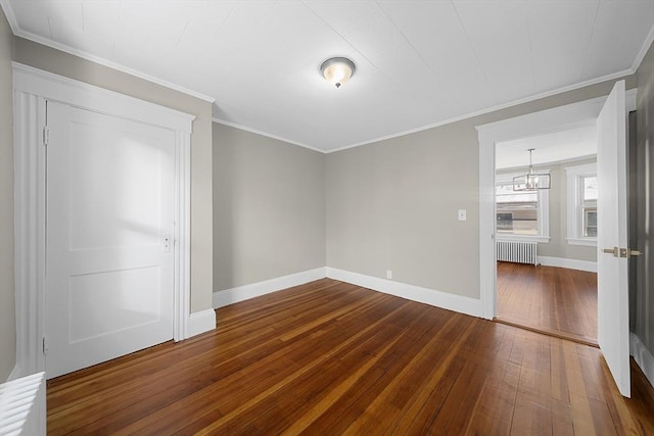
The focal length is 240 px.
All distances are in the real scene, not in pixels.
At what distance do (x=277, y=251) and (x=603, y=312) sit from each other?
3635 millimetres

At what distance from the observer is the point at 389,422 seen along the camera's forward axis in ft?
4.64

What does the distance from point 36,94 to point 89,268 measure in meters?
1.31

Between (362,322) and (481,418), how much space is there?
1.39 m

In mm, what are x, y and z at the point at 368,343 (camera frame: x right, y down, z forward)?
(396, 1202, 2279)

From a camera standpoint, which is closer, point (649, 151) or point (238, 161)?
point (649, 151)

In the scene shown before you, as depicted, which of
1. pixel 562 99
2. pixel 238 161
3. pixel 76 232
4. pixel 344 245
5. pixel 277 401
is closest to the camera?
pixel 277 401

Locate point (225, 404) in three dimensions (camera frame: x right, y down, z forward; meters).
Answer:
(-0.66, 1.21, 1.54)

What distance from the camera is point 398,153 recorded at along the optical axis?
3.66 meters

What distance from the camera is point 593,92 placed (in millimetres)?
2236

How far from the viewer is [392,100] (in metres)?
2.62

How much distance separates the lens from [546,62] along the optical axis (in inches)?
77.5

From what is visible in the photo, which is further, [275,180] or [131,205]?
[275,180]

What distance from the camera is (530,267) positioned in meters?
5.63

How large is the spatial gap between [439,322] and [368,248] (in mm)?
1577

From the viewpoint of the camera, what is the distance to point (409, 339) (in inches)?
93.0

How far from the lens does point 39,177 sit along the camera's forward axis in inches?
67.6

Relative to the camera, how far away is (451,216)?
3.13 m

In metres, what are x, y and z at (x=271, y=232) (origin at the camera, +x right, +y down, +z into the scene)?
(-0.89, 0.23, 3.80)

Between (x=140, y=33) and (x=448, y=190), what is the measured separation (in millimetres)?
3401

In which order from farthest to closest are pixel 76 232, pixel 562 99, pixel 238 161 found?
pixel 238 161, pixel 562 99, pixel 76 232

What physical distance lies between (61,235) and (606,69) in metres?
4.65

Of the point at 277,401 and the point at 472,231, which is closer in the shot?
the point at 277,401
